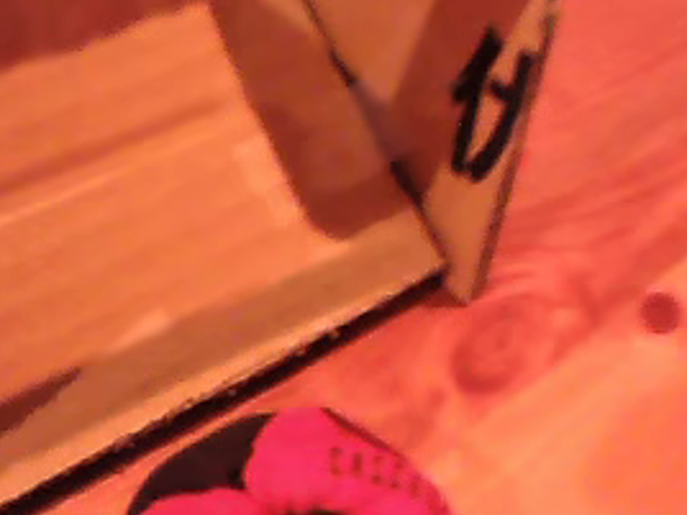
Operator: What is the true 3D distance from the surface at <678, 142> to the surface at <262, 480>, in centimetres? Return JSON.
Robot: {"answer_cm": 18.3}
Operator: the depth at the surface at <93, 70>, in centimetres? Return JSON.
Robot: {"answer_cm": 23.2}
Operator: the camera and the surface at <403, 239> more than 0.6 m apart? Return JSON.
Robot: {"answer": false}
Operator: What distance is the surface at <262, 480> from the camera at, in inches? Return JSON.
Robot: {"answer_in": 6.9}
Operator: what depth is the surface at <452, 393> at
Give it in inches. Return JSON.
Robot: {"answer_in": 9.7}
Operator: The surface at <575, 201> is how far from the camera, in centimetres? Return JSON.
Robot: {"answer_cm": 29.1}
